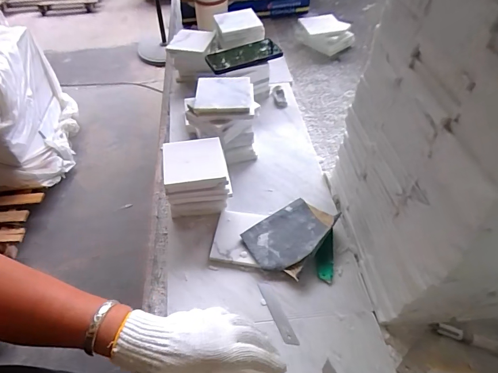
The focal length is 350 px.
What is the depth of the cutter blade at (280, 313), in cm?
51.7
